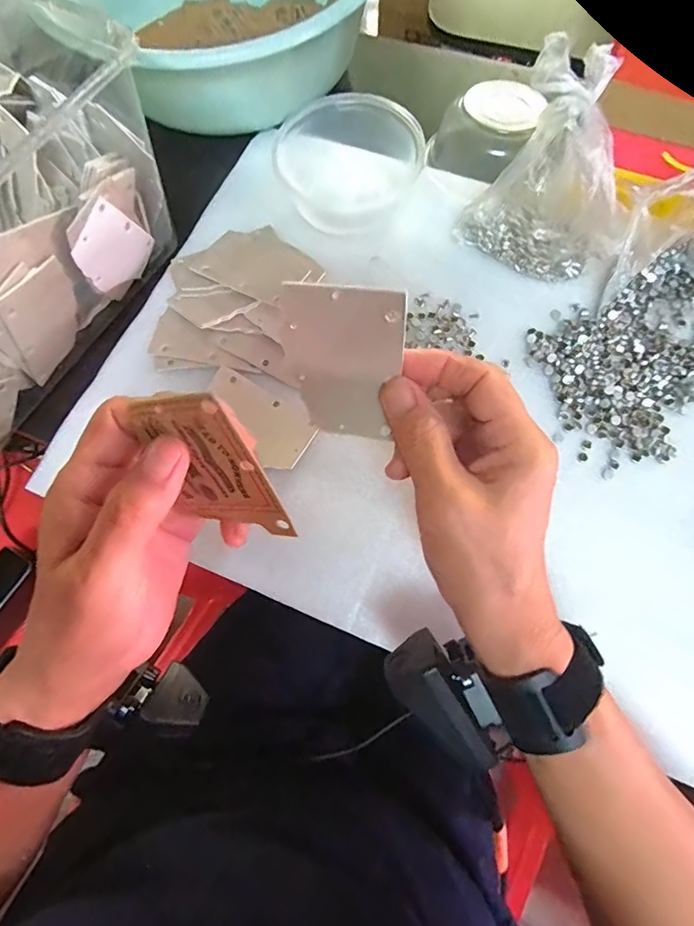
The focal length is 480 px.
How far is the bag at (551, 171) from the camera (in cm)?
32.9
